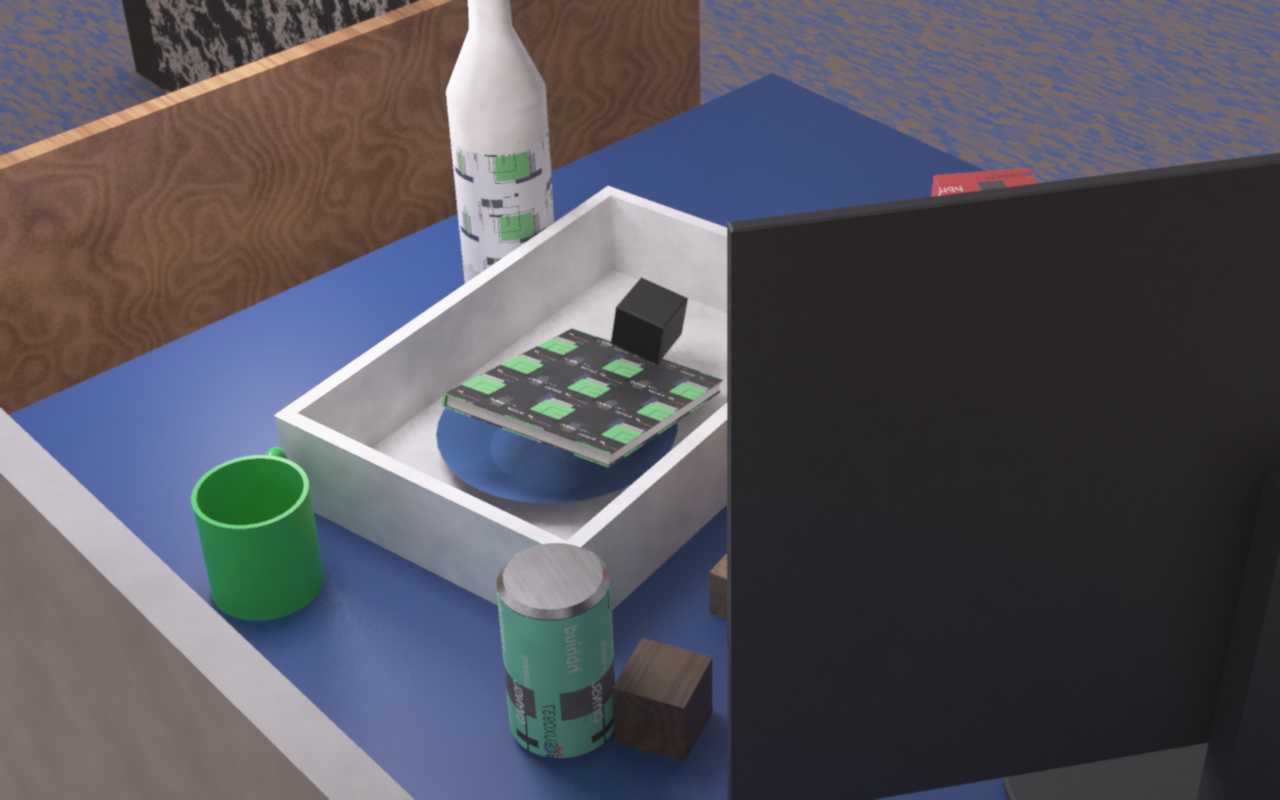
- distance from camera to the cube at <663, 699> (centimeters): 112.8
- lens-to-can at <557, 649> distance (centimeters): 109.5
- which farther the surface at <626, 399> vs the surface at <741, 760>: surface at <626, 399>
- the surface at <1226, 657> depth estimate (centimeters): 98.9
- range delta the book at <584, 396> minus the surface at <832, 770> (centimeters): 36.6
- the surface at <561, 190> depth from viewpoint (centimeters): 170.6
